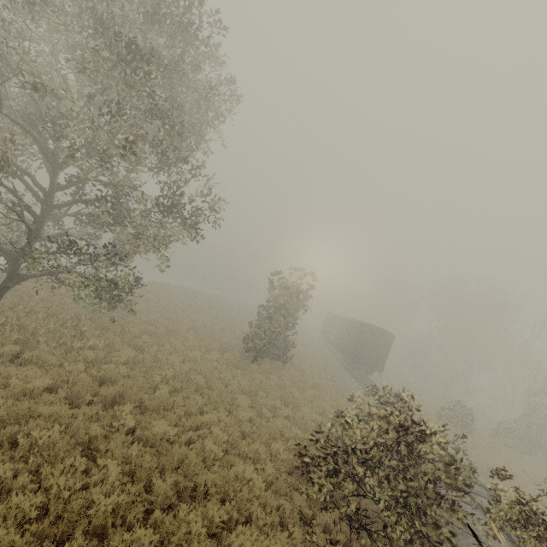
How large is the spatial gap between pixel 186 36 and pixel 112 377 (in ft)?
37.4

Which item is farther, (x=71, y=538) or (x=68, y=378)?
(x=68, y=378)

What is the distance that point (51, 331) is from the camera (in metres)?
11.2

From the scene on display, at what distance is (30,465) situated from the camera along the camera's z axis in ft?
18.0

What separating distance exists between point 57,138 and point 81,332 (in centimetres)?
828

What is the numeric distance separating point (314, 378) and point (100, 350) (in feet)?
48.0

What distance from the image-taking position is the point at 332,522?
7070mm

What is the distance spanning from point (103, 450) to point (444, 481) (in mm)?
7491

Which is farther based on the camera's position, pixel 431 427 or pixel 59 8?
pixel 59 8

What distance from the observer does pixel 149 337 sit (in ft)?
49.8

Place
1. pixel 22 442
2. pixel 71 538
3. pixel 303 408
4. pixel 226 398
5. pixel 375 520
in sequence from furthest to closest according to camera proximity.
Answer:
pixel 303 408 → pixel 226 398 → pixel 375 520 → pixel 22 442 → pixel 71 538

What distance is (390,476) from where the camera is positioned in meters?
6.39

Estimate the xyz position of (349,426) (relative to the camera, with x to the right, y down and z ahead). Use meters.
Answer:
(2.17, 4.35, 7.75)

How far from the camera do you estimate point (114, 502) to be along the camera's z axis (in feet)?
16.6

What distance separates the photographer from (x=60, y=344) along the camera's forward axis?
1034 centimetres

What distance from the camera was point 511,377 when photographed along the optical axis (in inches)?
1272

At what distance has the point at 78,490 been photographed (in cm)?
551

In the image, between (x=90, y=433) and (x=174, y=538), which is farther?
(x=90, y=433)

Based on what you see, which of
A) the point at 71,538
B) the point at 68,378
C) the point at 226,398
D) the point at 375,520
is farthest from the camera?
the point at 226,398

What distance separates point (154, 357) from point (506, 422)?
94.7 feet

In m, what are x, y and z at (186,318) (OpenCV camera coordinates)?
(-7.69, 3.98, 24.23)

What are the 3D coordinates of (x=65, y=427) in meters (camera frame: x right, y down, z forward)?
(-5.19, 3.84, 6.82)
